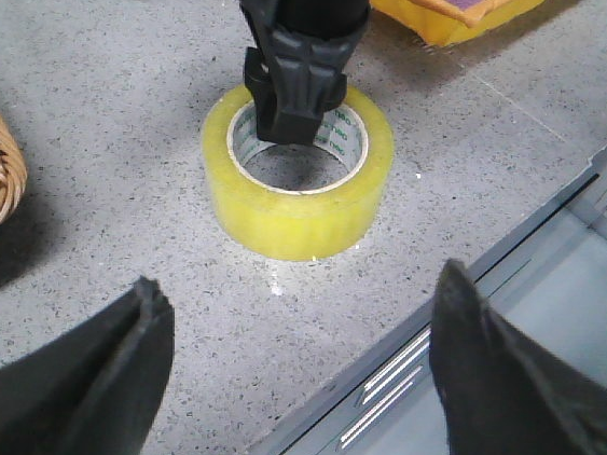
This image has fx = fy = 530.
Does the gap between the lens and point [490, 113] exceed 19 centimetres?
Yes.

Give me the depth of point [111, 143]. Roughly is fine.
36 centimetres.

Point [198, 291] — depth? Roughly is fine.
30 centimetres.

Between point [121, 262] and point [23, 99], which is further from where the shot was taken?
Point [23, 99].

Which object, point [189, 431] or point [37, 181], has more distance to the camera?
Point [37, 181].

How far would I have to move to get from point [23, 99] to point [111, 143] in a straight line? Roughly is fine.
8 centimetres.

